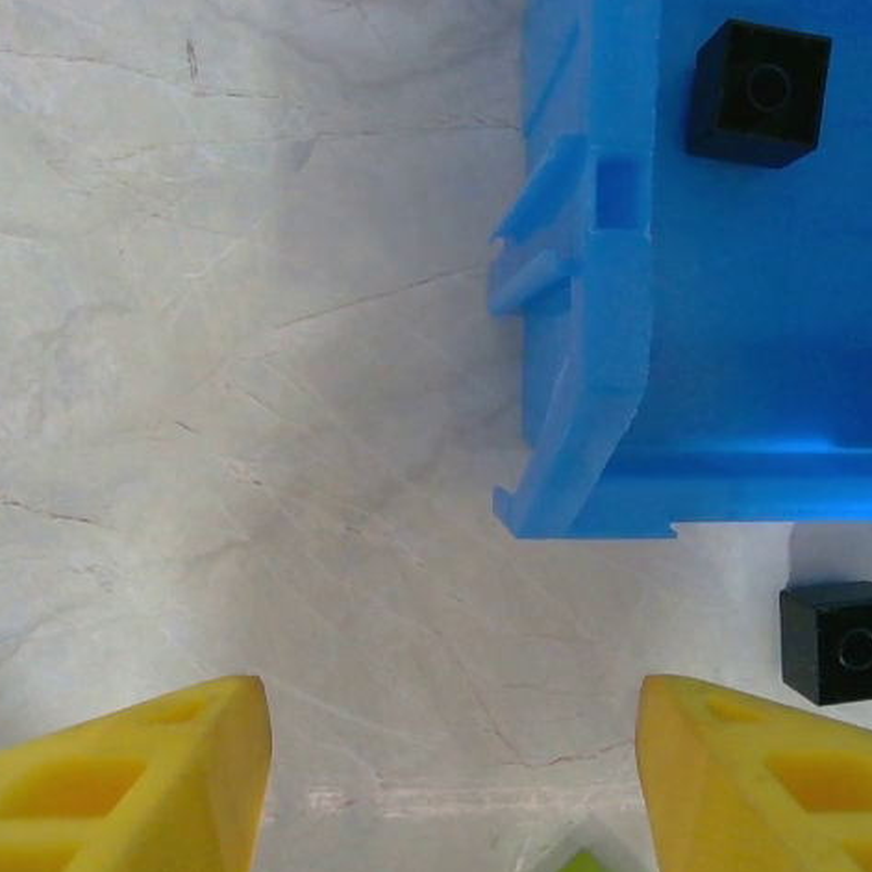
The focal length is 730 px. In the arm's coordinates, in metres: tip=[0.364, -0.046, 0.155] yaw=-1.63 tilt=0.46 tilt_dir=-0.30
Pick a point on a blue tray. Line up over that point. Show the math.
Blue tray: pixel (606, 363)
Going straight down, the gripper lands at: (398, 549)
Gap right in the image ≈ 0.028 m
Gap up in the image ≈ 0.048 m
Image right, in the arm's axes = (cos(yaw), sin(yaw)) = (cos(-1.63), sin(-1.63)) = (-0.059, -0.998)
Image up, in the arm's axes = (-sin(yaw), cos(yaw)) = (0.998, -0.059)
Move = gap right × image right + gap up × image up = 0.028 × (-0.059, -0.998) + 0.048 × (0.998, -0.059) = (0.046, -0.031) m
New position = tip + move = (0.364, -0.046) + (0.046, -0.031) = (0.410, -0.077) m
Length of the move = √(0.046² + (-0.031)²) = 0.055 m
Lined up already (within 0.02 m)? 0.055 ≥ 0.02, so no
